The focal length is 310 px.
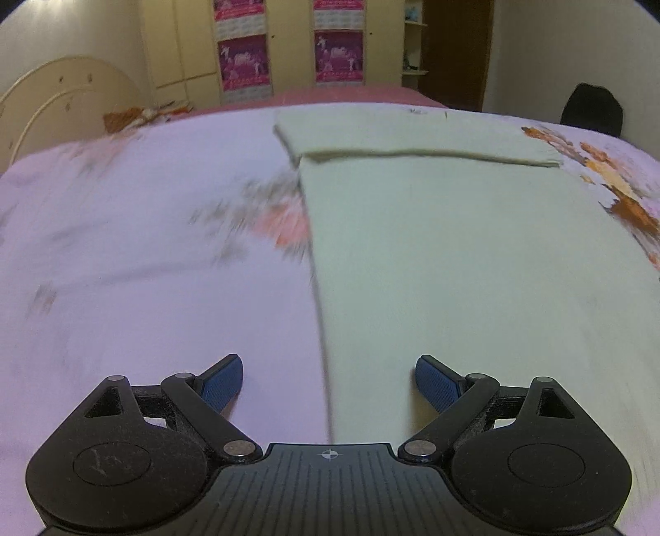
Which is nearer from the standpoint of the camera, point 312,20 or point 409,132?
point 409,132

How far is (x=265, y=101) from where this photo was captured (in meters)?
1.60

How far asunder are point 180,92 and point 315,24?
3.896ft

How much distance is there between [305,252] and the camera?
184 mm

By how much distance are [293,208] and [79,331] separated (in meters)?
0.17

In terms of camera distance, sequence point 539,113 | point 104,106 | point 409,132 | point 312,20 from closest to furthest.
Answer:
point 409,132 → point 104,106 → point 312,20 → point 539,113

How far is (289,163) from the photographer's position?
10.60 inches

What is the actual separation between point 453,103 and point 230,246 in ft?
11.55

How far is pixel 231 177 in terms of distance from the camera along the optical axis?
0.26 metres

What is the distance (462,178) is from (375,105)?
240 millimetres

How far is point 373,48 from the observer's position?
1.96m

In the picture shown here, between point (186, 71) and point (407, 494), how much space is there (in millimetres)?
2702

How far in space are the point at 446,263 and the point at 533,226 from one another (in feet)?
0.31

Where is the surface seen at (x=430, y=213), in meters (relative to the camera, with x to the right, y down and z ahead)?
(0.070, -0.050, 0.204)

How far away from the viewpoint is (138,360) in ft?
0.43

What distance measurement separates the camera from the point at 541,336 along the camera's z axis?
130mm

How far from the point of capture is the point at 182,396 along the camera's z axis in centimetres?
7.8

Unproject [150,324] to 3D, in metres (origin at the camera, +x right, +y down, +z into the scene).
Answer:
(-0.095, 0.021, 0.147)

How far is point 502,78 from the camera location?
95.75 inches

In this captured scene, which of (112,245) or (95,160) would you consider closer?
(112,245)

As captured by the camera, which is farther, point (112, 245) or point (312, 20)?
point (312, 20)

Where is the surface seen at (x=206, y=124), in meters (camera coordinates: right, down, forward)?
(-0.167, -0.218, 0.360)

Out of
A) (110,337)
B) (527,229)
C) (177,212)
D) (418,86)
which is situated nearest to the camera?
(110,337)
